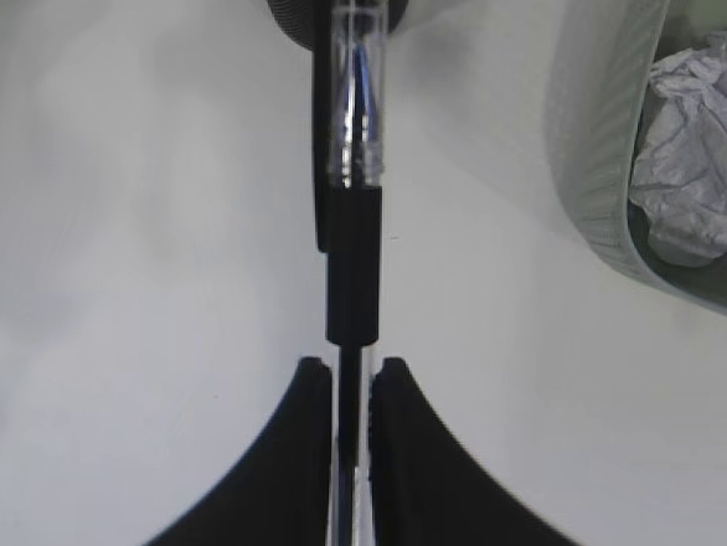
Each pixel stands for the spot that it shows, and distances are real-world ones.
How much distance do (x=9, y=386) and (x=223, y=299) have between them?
0.422ft

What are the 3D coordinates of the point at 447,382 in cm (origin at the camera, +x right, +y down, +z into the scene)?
(4.5, 5.9, 33.1)

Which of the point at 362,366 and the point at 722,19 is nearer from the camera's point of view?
the point at 362,366

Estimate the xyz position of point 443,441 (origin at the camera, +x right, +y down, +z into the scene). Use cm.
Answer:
(1.1, 2.4, 8.7)

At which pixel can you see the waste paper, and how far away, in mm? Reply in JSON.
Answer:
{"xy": [700, 148], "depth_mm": 282}

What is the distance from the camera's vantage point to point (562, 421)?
12.99 inches

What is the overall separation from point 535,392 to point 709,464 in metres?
0.10

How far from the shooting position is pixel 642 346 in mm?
328

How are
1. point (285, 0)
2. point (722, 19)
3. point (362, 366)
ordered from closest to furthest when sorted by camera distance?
point (362, 366), point (285, 0), point (722, 19)

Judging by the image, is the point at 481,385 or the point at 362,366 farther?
the point at 481,385

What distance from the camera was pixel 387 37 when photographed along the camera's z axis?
327mm

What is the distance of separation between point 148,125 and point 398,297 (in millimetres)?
167

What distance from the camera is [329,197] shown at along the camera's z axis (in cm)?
10.1

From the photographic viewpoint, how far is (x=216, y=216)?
33.2cm

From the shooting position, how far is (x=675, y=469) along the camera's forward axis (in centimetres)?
32.9

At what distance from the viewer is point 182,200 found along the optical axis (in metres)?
0.33

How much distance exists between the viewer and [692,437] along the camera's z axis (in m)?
0.33

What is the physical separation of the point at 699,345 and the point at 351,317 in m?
0.29
